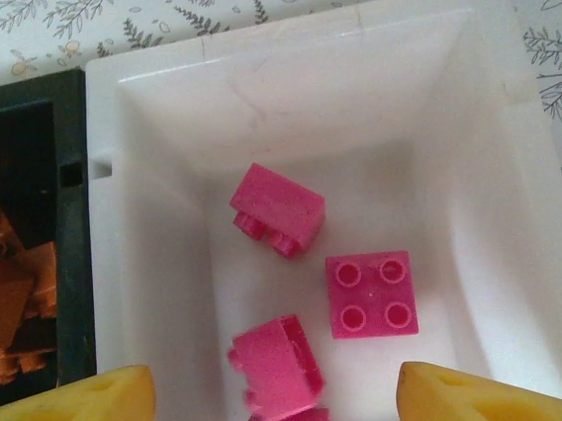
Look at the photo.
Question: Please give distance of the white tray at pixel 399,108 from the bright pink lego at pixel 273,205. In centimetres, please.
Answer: 5.7 centimetres.

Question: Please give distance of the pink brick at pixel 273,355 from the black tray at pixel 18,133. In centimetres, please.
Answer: 11.3 centimetres.

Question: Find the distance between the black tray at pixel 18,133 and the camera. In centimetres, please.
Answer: 12.4 centimetres.

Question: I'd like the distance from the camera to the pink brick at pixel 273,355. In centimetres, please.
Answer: 13.6 centimetres.

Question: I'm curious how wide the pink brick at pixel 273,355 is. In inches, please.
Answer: 1.1 inches.

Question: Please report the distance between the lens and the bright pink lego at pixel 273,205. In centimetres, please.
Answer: 14.5 centimetres.

